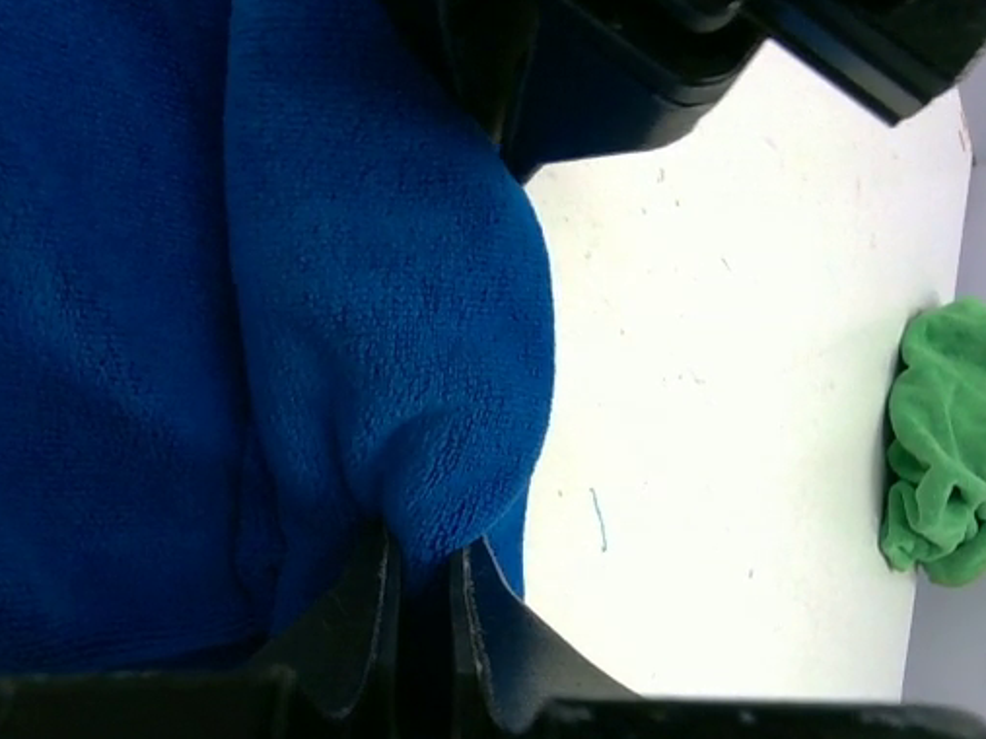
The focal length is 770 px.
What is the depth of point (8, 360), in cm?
12.5
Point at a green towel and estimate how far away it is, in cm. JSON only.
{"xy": [951, 457], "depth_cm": 49.1}
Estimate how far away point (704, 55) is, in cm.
7.3
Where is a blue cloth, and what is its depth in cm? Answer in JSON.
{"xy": [177, 298], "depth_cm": 14.7}
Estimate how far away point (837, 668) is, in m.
0.450
